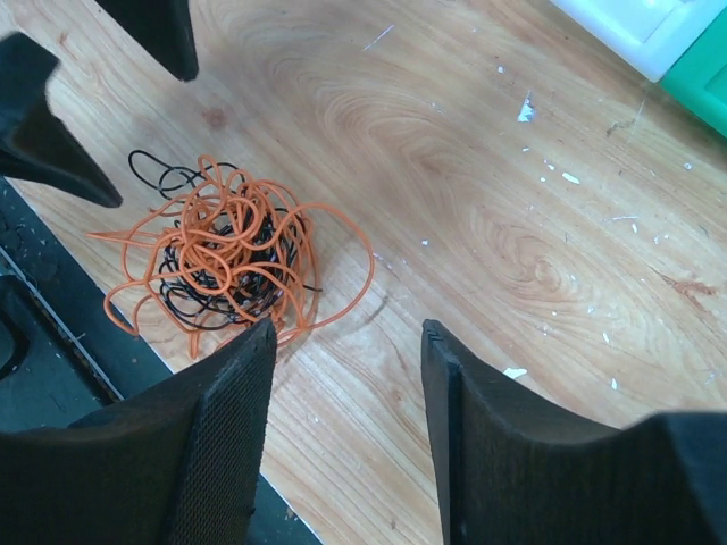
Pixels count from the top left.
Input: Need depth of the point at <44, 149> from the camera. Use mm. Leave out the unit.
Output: 165
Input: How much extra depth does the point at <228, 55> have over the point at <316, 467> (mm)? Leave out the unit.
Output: 55
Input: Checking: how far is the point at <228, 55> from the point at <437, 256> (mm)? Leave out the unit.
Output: 176
